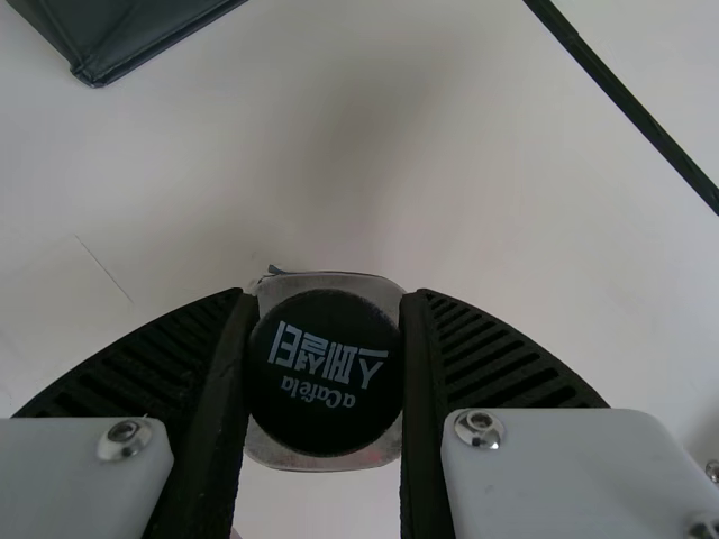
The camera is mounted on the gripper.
Relative to the coffee bottle seen at <324, 416>, pixel <280, 240> is further back by 16.4 cm.
The z-distance from the camera to pixel <152, 439> is 6.7 cm.
Relative to the camera, pixel <160, 312> sits at a depth of 24.9 cm.
